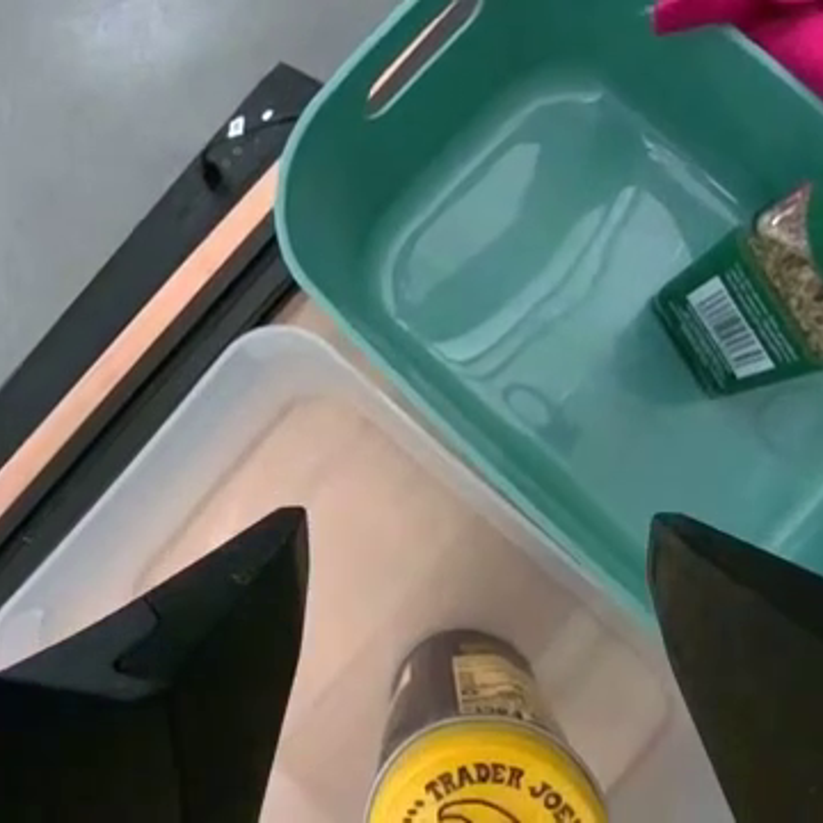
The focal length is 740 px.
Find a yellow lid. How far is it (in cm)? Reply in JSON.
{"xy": [483, 769], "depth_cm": 14.2}
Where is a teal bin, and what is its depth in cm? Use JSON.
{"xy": [504, 195], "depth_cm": 25.8}
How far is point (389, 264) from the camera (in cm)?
25.5
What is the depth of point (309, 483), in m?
0.258
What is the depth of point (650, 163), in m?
0.256
